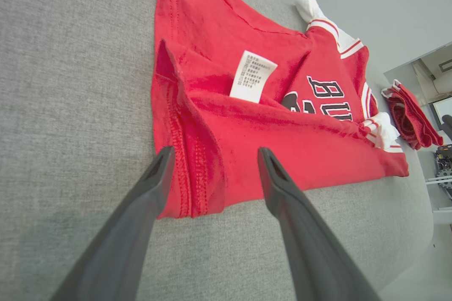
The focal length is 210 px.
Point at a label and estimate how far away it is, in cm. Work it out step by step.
Pixel: (255, 68)
Endpoints: (243, 99), (261, 56)
Span in pixels = sqrt((261 - 243)^2 + (99 - 56)^2) = 47 px
Real span ≈ 3.3 cm
Distance = focal length * real span / span in pixels = 210 * 3.3 / 47 = 14.7 cm
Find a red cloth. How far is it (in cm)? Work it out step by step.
Pixel: (418, 132)
Endpoints: (389, 87), (428, 147)
Span in pixels = sqrt((428 - 389)^2 + (147 - 87)^2) = 72 px
Real span ≈ 14.3 cm
Distance = focal length * real span / span in pixels = 210 * 14.3 / 72 = 41.7 cm
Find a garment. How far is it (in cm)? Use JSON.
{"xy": [306, 141], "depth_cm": 20.8}
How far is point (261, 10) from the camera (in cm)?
26.0
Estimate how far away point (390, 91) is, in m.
0.43
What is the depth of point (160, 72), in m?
0.15
